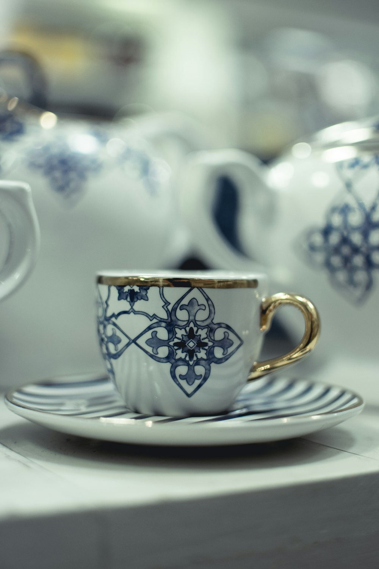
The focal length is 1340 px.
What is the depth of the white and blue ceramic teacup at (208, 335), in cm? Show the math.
Endpoints: (97, 334), (320, 331)
Real size ≈ 8.2 cm
Size in pixels = √((320 - 97)² + (334 - 331)²) = 223 px
Distance = focal length × real size / size in pixels = 1340 × 8.2 / 223 = 49.3 cm
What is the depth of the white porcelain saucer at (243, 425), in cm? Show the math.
Endpoints: (8, 409), (363, 400)
Real size ≈ 13.1 cm
Size in pixels = √((363 - 8)² + (409 - 400)²) = 355 px
Distance = focal length × real size / size in pixels = 1340 × 13.1 / 355 = 49.4 cm
